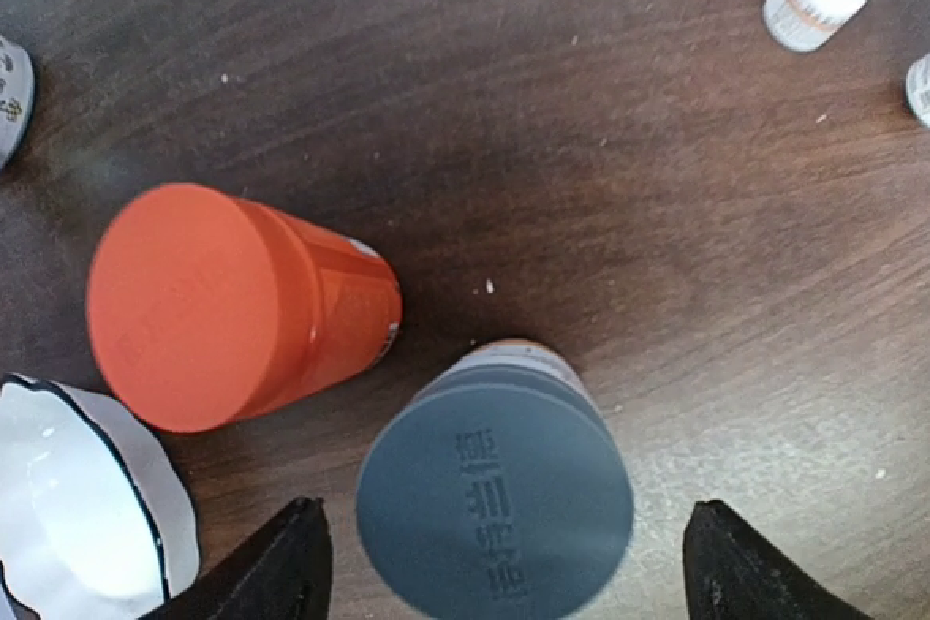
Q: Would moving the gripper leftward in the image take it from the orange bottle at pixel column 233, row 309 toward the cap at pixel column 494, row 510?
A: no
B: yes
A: A
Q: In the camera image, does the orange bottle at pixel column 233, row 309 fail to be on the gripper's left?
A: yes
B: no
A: B
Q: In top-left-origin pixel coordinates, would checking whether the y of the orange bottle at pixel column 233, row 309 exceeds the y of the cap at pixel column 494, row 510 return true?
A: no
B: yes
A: A
